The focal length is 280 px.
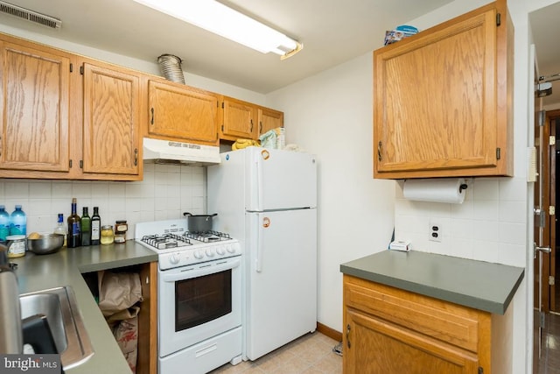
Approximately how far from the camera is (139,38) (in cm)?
209

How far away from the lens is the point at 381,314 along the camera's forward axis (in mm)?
1373

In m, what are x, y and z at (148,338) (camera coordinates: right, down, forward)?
(-0.87, 1.00, 1.85)

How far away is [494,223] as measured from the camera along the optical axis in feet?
5.08

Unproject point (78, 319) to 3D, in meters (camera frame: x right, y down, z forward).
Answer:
(-0.62, 0.41, 0.87)

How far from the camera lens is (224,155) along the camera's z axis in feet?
8.11

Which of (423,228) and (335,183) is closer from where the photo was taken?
(423,228)

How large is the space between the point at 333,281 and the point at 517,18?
2224 millimetres

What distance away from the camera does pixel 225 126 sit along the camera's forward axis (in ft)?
8.50

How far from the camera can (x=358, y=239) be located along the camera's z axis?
7.92ft

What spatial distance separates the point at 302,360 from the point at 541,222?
1927 millimetres

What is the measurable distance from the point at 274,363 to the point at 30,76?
2.59 m

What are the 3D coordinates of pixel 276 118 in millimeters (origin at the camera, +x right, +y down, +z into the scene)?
(-33, -746, 3059)

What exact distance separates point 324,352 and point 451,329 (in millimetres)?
1476

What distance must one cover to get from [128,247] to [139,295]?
1.19ft

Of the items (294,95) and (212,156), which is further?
(294,95)

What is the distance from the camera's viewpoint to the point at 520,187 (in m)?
1.47

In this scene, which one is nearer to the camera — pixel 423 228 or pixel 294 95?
pixel 423 228

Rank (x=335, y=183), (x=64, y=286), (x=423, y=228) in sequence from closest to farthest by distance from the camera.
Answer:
(x=64, y=286) → (x=423, y=228) → (x=335, y=183)

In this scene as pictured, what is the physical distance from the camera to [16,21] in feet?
6.05

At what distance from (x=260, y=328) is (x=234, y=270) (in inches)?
19.8

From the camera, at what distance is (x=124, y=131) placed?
6.77 feet

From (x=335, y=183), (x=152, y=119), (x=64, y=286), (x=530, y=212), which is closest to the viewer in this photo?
(x=64, y=286)
